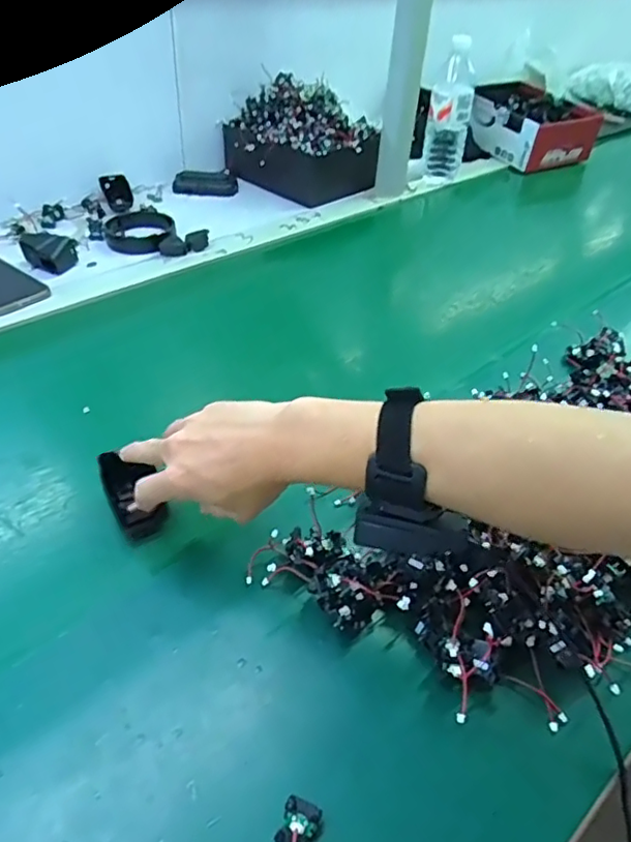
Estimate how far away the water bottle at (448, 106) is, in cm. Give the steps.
Edge pixels: (462, 33), (439, 180)
Actual size ≈ 25.8 cm
Size in the image = sqrt((462 - 439)^2 + (180 - 33)^2) = 149 px
Focal length ≈ 600 px
Depth = focal length * actual size / size in the image = 600 * 25.8 / 149 = 103.9 cm
